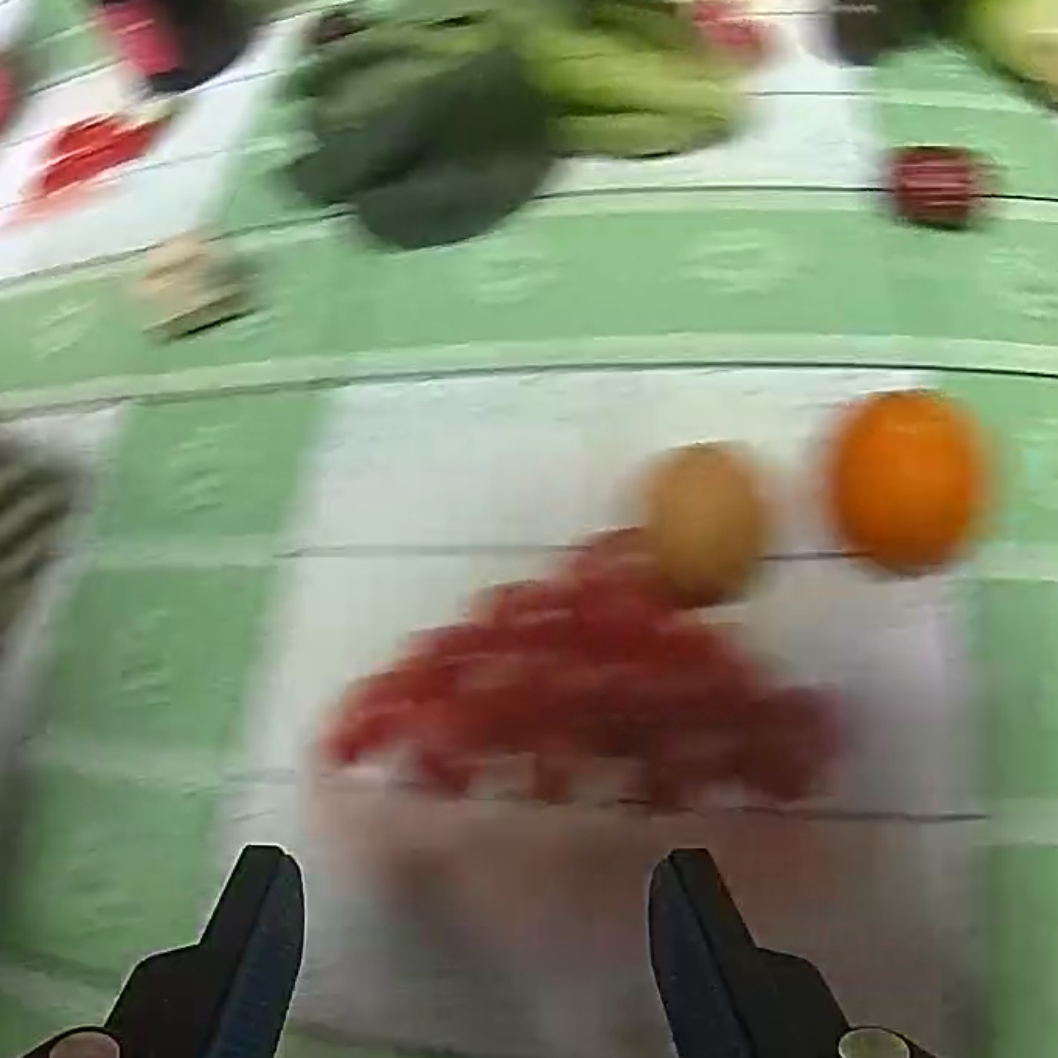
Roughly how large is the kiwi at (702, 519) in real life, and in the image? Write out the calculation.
True size ≈ 2.8 cm
Opposite edges: (679, 448), (730, 600)
Apparent size = √((730 - 679)² + (600 - 448)²) = 160 px
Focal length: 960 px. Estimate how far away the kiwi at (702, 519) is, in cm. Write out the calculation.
Distance = focal length × true size / apparent size = 960 × 2.8 / 160 = 16.8 cm
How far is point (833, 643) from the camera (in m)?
0.164
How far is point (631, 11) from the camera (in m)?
0.220
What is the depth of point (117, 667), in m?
0.202
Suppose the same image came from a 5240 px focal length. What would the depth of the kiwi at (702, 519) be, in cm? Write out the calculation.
Distance = focal length × true size / apparent size = 5240 × 2.8 / 160 = 91.7 cm
